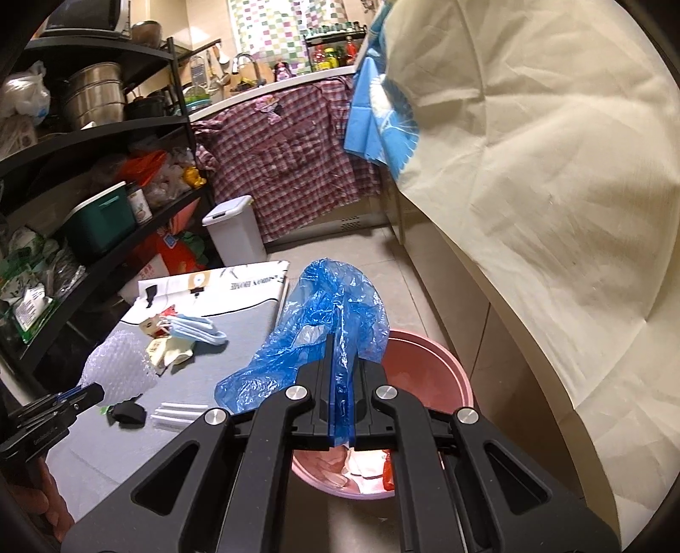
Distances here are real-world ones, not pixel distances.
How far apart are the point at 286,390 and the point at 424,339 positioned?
0.308 metres

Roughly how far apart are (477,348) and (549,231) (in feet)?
1.094

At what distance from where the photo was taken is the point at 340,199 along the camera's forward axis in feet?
3.850

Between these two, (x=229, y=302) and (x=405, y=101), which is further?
(x=229, y=302)

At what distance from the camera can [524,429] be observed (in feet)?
0.768

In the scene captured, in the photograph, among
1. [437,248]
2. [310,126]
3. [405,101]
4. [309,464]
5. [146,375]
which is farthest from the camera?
[310,126]

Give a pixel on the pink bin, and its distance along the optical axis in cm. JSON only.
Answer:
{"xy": [429, 362], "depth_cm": 35.3}

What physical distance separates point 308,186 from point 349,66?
2.005ft

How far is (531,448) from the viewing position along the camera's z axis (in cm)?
21.1

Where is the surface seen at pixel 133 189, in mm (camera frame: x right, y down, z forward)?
(-686, -298, 625)

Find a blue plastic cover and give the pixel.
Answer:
[327,323]

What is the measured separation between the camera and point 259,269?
520 millimetres

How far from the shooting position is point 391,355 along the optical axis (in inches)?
15.59

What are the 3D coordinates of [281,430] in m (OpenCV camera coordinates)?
(-0.016, 0.042, 0.062)

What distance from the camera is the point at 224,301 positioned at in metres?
0.465

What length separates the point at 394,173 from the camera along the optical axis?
45.0 cm

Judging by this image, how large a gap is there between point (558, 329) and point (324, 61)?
1.685m

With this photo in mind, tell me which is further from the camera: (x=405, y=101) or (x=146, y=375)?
(x=405, y=101)

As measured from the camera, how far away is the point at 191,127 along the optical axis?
36.84 inches
